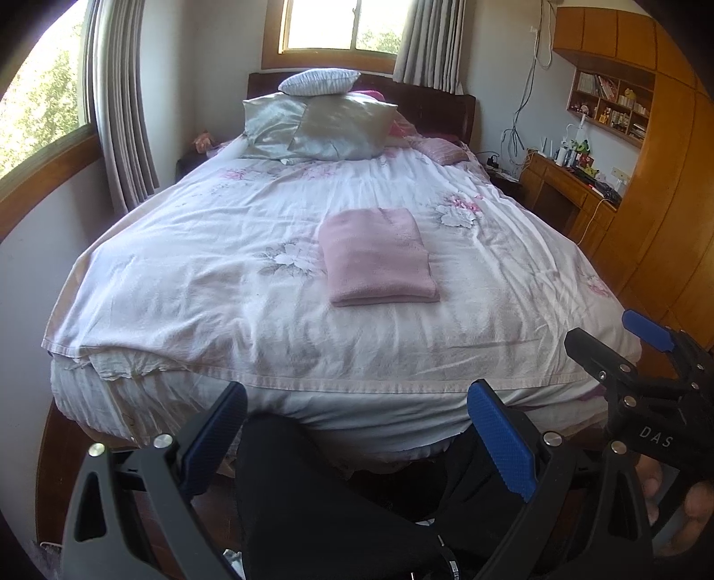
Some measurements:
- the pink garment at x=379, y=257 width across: 21.7 centimetres
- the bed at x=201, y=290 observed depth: 44.3 centimetres
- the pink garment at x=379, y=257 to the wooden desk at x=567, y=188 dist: 220.2 centimetres
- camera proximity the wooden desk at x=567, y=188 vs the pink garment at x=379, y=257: The pink garment
